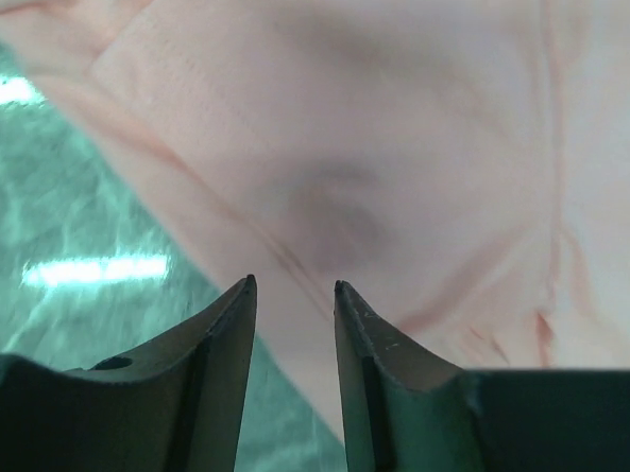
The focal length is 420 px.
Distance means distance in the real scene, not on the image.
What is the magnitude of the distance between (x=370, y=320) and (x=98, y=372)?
0.06 meters

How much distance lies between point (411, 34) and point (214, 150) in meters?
0.09

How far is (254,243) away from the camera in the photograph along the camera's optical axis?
7.22 inches

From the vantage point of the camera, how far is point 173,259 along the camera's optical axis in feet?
0.59

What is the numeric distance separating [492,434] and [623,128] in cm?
22.9

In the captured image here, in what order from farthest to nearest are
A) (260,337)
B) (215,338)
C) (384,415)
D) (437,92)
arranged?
(260,337)
(437,92)
(215,338)
(384,415)

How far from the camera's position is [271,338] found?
0.658ft

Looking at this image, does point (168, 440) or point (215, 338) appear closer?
point (168, 440)

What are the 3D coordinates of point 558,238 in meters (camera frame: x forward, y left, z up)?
(0.215, -0.126, -0.001)

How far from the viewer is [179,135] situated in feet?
0.53

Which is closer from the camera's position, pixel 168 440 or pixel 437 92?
pixel 168 440

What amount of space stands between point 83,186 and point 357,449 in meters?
0.14

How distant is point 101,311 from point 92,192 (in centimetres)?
5.3

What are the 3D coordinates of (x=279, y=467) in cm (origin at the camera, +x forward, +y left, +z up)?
(22.8, 1.9, -12.9)

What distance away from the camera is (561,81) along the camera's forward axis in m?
0.19

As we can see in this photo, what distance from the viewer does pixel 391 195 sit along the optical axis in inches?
7.44

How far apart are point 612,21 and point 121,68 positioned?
0.21m

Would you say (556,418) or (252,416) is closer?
(556,418)

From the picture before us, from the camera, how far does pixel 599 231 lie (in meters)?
0.22

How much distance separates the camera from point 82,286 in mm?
175

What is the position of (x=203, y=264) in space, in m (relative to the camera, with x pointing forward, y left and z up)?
(0.182, 0.049, -0.013)

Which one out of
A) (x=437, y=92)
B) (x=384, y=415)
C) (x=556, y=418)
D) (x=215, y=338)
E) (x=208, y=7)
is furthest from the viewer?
(x=437, y=92)

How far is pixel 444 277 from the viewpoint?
0.21 meters
